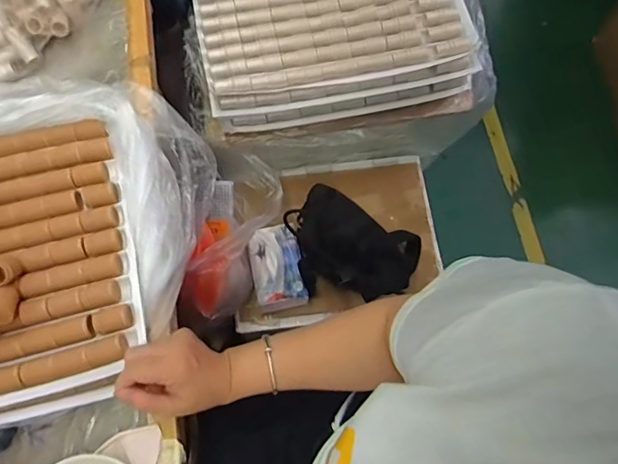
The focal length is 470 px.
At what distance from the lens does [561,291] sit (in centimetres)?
23.5

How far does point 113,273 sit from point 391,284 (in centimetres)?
50.9

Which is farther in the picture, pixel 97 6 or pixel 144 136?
pixel 97 6

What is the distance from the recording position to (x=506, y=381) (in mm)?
224

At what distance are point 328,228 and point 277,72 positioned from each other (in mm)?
272

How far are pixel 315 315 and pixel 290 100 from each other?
39.7 cm

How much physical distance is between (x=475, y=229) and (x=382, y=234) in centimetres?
65.7

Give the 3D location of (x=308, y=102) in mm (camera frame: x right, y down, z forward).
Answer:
(-1, -214, 776)

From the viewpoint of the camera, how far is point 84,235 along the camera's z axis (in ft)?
1.674

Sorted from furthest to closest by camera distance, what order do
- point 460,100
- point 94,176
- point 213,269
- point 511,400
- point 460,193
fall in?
1. point 460,193
2. point 460,100
3. point 213,269
4. point 94,176
5. point 511,400

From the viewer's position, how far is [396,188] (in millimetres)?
982

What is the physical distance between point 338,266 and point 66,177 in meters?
0.445

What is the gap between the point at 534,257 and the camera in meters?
1.290

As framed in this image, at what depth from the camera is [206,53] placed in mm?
749

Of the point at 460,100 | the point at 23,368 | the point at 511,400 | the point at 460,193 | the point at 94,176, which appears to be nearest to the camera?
the point at 511,400

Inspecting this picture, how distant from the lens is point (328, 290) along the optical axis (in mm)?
888

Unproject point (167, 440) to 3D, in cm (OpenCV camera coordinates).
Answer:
(-14.2, 20.9, 46.9)

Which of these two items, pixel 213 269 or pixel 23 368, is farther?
pixel 213 269

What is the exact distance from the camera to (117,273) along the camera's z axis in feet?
1.645

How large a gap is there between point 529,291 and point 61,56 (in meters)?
0.667

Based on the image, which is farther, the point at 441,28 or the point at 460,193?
the point at 460,193

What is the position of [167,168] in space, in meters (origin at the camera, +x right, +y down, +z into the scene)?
(-0.166, -0.074, 0.547)

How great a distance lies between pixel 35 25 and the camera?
2.019 ft
